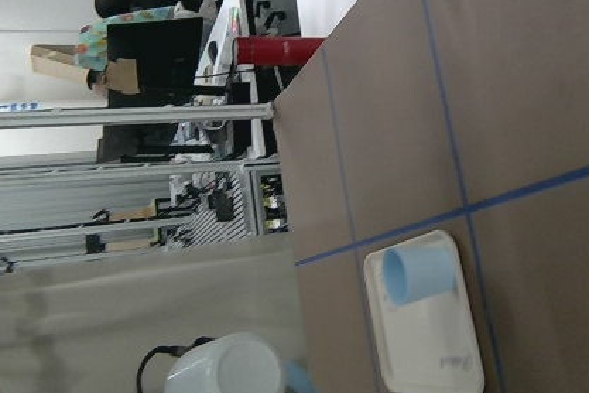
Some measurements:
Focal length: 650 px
| max dimension of the blue cup | 9.5 centimetres. |
| width of the blue cup | 6.7 centimetres. |
